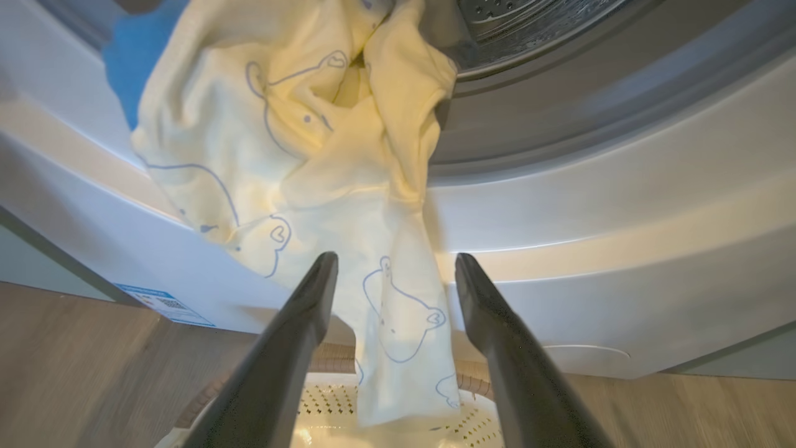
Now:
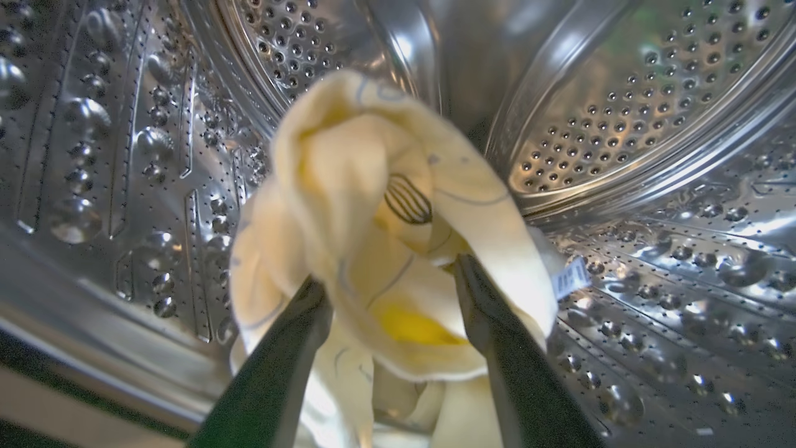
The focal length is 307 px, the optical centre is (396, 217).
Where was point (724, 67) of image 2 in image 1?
out of view
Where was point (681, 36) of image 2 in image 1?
out of view
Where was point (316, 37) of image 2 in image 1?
out of view
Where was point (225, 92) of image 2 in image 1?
out of view
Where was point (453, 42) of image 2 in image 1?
out of view
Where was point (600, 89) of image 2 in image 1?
out of view
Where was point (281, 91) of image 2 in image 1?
out of view
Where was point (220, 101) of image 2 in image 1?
out of view
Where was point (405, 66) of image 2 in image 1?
out of view
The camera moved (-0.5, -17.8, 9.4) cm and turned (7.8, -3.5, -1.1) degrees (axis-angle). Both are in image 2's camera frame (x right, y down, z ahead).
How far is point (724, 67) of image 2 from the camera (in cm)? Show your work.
In image 1: out of view, so can't triangulate
Estimated depth ≈ 23.7 cm
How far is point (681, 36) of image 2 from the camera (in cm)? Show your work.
In image 1: out of view, so can't triangulate
Estimated depth ≈ 23.2 cm
